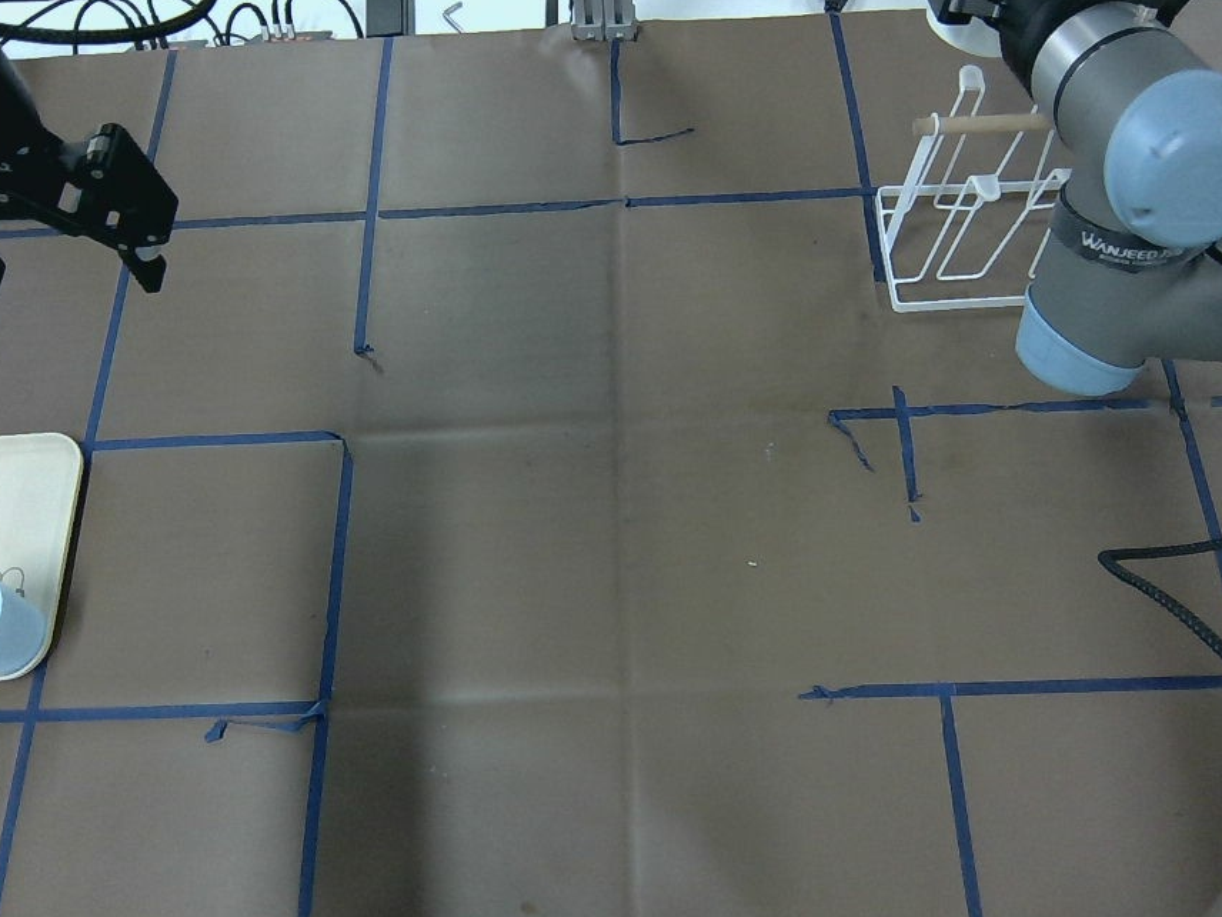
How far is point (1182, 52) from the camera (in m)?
0.515
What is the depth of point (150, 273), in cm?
54.1
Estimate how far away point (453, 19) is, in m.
1.207
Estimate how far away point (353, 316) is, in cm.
94.5
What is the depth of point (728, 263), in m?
0.945
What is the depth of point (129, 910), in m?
0.743
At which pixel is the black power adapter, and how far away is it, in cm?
(390, 9), 119.3 cm
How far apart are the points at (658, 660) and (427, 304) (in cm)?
39.9
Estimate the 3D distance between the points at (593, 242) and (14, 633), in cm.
59.4
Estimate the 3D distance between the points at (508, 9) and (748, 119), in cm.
37.4
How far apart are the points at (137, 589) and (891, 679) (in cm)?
62.6
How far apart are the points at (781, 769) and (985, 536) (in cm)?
25.8
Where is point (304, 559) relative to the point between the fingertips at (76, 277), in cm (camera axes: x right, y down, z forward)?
4.1, 19.2, 29.1
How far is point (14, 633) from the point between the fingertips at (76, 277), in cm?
36.4
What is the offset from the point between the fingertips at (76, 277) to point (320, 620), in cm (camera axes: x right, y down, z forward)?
6.1, 24.0, 26.9
